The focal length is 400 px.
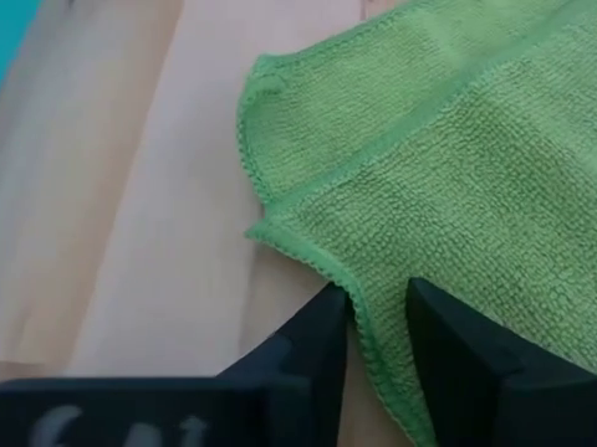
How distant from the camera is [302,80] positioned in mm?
136

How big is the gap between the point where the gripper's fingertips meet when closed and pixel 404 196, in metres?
0.030

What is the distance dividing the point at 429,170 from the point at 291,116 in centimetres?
4.7

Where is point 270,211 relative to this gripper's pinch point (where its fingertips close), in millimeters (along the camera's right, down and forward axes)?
(-29, -23, 9)

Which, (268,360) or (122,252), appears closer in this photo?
(268,360)

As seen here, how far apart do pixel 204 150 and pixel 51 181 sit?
0.048 m

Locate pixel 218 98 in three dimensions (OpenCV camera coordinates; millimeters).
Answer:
(-27, -43, 143)

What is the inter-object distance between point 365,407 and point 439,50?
0.117m

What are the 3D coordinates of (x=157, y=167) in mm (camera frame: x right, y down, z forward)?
(-44, -18, 133)

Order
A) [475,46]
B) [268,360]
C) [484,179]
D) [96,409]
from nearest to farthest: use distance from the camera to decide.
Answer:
[96,409]
[268,360]
[484,179]
[475,46]

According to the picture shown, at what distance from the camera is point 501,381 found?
5.4 centimetres

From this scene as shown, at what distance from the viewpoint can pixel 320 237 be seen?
11.2cm

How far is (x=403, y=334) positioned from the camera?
0.101 metres

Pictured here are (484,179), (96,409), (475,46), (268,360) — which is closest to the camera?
(96,409)

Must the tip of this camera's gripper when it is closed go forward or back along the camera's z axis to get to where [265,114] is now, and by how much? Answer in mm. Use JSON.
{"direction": "forward", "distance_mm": 24}

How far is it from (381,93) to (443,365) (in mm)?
90

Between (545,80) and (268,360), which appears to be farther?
(545,80)

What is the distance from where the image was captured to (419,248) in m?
0.107

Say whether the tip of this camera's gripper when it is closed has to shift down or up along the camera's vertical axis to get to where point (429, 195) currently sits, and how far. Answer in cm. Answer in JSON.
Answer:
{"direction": "up", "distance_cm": 2.8}

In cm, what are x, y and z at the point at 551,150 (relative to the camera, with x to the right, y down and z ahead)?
(7.5, -2.2, 11.2)

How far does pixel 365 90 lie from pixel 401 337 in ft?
0.263

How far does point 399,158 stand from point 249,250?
0.052 metres

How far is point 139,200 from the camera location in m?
0.128

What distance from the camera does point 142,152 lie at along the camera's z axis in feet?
0.446

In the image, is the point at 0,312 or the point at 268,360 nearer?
the point at 268,360

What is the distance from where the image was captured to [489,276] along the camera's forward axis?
10.3 cm

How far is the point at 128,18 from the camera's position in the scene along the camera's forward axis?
0.534 ft
